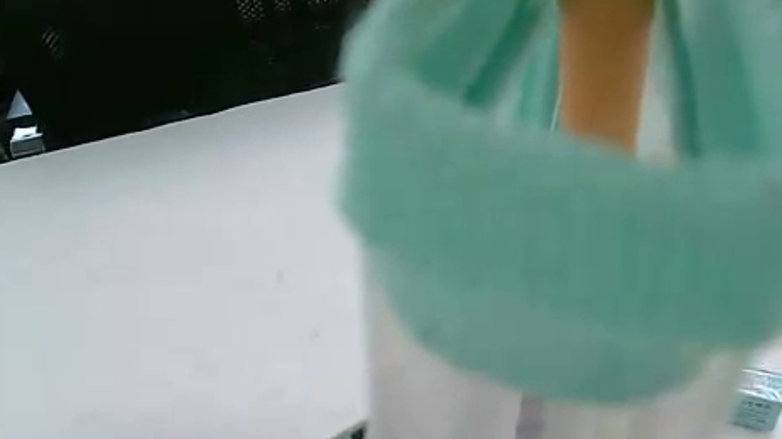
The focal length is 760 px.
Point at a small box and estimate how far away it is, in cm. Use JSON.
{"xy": [762, 387], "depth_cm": 27.8}
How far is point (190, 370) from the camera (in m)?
0.325
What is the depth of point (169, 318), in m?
0.348
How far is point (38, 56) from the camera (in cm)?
55.9
